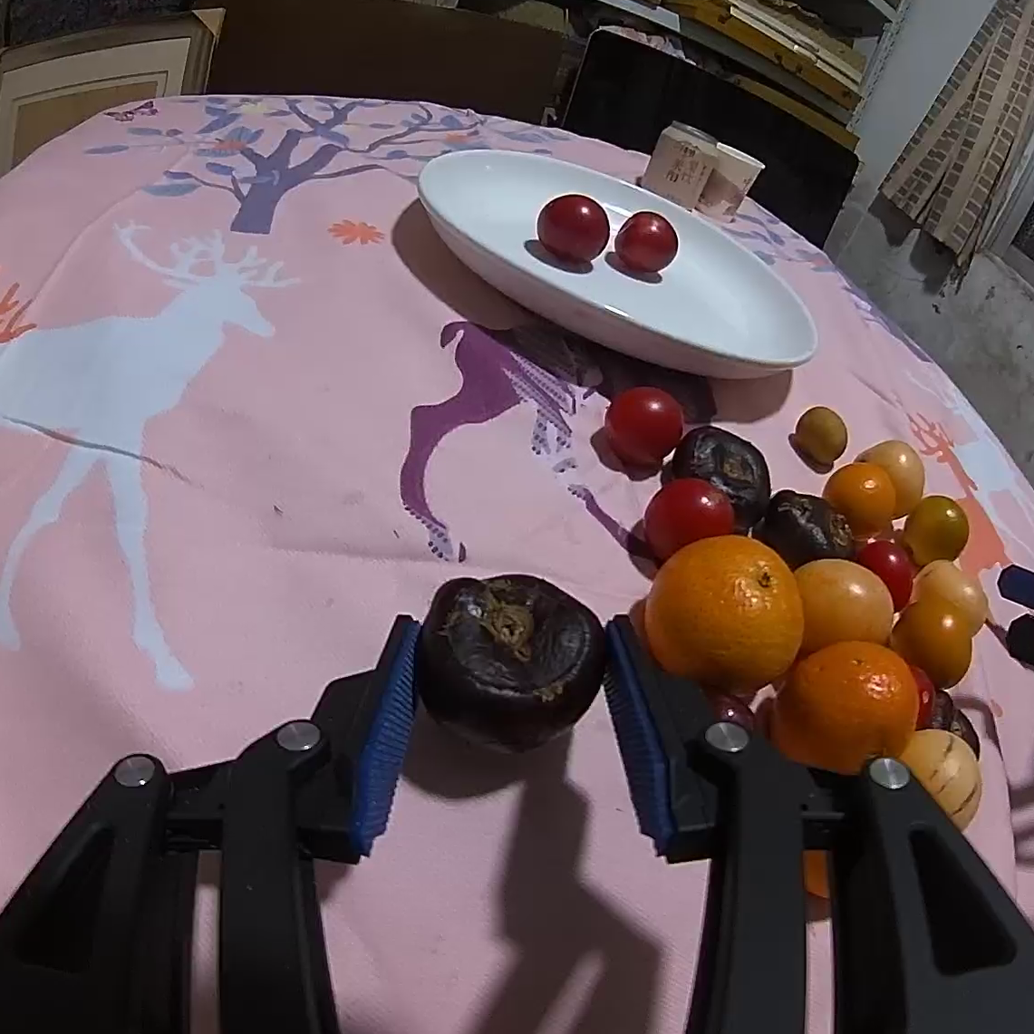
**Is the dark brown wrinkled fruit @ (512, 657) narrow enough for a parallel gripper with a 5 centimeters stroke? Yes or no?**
yes

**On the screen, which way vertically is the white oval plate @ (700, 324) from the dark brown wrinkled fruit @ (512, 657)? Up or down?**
up

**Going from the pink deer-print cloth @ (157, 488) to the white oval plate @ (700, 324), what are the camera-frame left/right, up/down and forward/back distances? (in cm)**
right by 21.6 centimeters; up by 9.9 centimeters; forward by 16.7 centimeters

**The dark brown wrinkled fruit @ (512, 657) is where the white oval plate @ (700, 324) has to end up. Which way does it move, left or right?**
left

